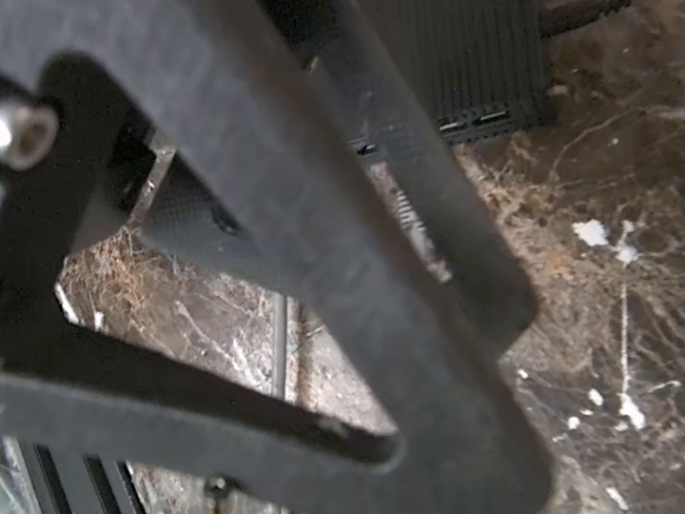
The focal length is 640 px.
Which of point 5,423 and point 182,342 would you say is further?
point 182,342

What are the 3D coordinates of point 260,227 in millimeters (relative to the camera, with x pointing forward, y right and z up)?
(62, -8, 3)

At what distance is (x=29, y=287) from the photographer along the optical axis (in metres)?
0.074

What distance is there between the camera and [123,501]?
0.954ft

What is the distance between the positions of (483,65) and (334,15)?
13.0 centimetres

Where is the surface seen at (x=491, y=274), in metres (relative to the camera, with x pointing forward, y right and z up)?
(0.119, 0.025, -0.003)

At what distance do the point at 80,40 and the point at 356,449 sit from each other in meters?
0.050

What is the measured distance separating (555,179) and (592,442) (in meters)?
0.084

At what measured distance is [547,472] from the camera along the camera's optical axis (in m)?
0.071

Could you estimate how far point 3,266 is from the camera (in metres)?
0.067

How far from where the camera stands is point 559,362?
0.762ft

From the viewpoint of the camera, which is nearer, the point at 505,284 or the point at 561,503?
the point at 505,284

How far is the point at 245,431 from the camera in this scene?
0.072 m

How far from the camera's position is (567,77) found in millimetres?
249

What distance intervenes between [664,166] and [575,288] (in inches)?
1.79

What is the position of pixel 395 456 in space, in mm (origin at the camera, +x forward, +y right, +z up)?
(72, 5, -21)

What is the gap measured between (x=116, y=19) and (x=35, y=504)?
32.4 cm

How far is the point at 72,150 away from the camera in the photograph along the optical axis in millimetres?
67

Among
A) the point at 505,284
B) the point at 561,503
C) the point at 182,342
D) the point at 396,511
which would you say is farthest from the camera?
the point at 182,342

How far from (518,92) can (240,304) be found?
0.451 feet

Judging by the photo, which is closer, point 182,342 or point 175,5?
point 175,5

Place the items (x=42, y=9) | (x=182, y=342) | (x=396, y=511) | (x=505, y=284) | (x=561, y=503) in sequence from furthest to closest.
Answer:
(x=182, y=342) > (x=561, y=503) > (x=505, y=284) > (x=396, y=511) > (x=42, y=9)

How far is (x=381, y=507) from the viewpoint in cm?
7.4
